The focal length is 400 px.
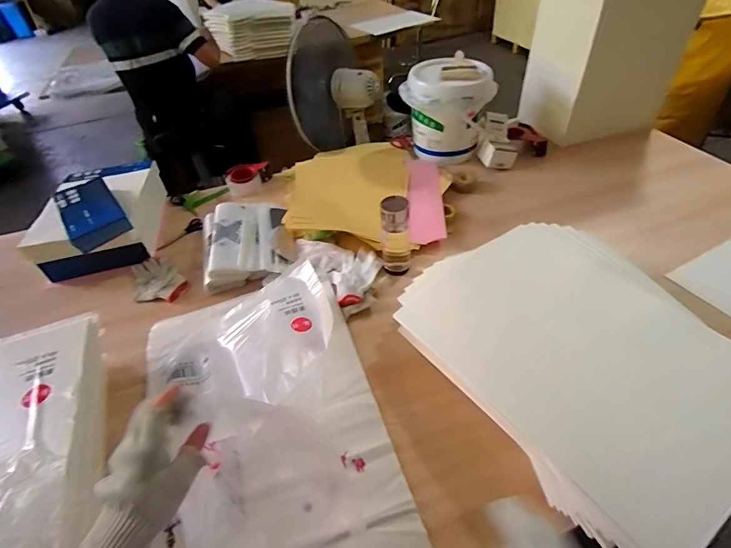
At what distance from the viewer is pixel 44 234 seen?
40.07 inches

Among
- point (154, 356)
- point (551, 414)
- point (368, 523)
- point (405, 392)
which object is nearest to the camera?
point (368, 523)

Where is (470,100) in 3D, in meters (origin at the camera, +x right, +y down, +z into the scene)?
(0.304, -0.503, 1.145)

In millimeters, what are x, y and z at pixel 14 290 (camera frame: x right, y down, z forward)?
(-885, 42, 1000)

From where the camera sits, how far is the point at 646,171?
1173 mm

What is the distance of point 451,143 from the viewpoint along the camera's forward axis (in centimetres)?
121.9

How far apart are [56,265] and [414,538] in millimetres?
1017

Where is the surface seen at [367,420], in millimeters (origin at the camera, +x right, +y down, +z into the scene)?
(4, 255, 691)

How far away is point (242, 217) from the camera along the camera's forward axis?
105.0 centimetres

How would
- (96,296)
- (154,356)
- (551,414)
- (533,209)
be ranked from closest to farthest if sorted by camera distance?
(551,414) < (154,356) < (96,296) < (533,209)

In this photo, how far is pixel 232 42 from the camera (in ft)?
6.84

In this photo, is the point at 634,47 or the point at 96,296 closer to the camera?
the point at 96,296

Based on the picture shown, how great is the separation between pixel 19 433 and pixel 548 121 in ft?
4.96

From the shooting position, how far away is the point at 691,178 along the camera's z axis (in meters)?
1.13

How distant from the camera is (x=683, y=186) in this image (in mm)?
1103

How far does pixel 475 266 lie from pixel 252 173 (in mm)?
789

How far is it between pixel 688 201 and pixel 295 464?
1176 mm

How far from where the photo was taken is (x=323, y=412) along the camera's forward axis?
69.3 centimetres

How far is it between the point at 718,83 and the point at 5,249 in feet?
9.45

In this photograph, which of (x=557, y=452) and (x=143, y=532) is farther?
(x=557, y=452)

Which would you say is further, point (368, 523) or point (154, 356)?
point (154, 356)

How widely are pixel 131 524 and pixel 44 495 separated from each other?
0.917 ft

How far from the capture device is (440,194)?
1.13m
